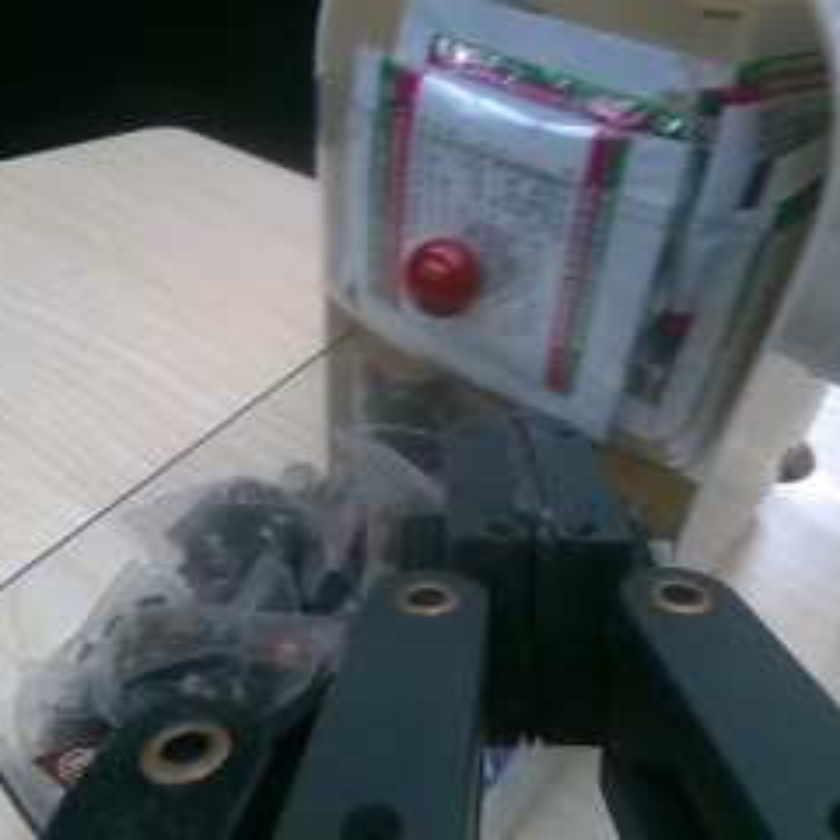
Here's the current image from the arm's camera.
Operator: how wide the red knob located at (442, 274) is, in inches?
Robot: Roughly 0.7 inches.
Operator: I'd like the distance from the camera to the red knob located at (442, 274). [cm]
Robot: Estimated at 16.3 centimetres.
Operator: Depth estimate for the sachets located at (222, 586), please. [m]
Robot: It's roughly 0.204 metres from the lens.
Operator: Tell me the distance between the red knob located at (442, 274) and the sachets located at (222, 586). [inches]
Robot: roughly 4.1 inches
